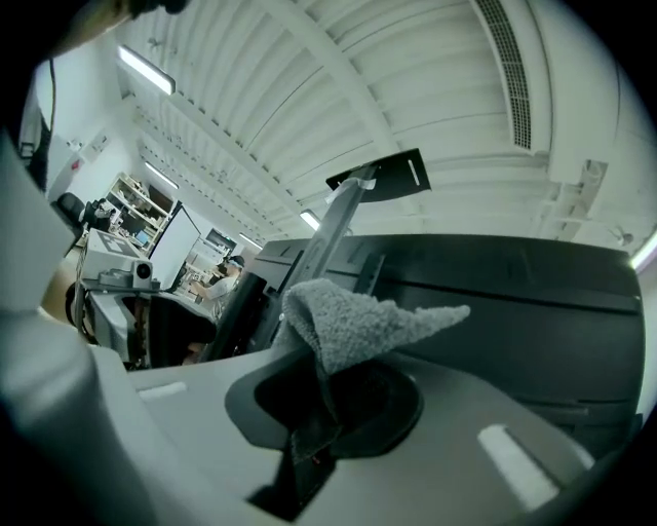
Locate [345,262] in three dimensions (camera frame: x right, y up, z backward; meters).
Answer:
(0.036, -0.001, -0.346)

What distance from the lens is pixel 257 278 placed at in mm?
275

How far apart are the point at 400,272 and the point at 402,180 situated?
0.220m

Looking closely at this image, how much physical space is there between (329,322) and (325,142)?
172.7cm

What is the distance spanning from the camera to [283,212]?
2863mm

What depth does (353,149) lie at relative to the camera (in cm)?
128.0

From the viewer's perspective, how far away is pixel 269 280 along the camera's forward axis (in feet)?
1.596

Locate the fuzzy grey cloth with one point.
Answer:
[353,323]

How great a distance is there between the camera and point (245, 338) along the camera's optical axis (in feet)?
0.817

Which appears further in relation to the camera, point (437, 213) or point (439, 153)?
point (437, 213)

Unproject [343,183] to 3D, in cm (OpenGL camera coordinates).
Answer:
(2.9, 16.2, -29.8)

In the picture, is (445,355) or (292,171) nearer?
(445,355)

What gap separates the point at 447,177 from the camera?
3.580 ft

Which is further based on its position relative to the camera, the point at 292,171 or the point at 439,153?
the point at 292,171

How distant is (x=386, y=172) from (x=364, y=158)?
1312mm

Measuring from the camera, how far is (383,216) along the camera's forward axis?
1.857 metres

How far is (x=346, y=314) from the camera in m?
0.086

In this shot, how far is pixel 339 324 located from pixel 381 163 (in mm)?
341
